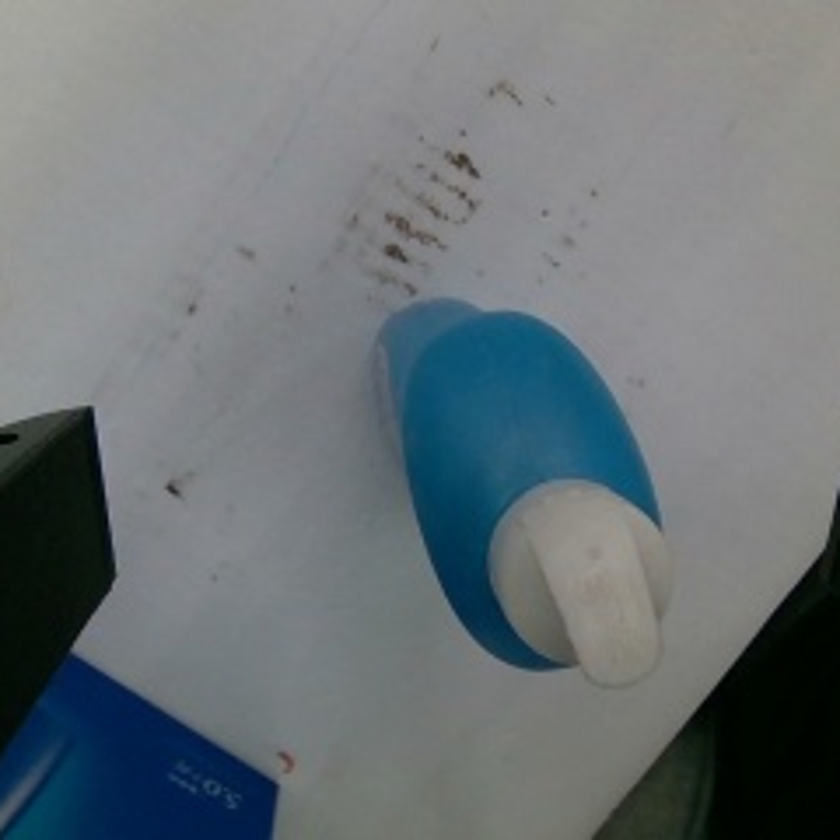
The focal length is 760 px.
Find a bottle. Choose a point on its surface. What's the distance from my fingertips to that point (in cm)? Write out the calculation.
Where the fingertips would meet: pixel (467, 433), depth: about 11.2 cm
Bottle: pixel (526, 467), depth: about 15.3 cm
Ahead = object depth - fingertip depth = 15.3 - 11.2 = 4.1 cm
Right of the fingertips: about 1.6 cm
Down from the fingertips: about 0.7 cm
Straight-line distance = sqrt(ahead^2 + right^2 + down^2) = sqrt(4.1^2 + 1.6^2 + 0.7^2) = 4.5 cm
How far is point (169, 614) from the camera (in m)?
0.329
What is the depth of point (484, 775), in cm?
35.4
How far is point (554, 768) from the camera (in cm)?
35.7
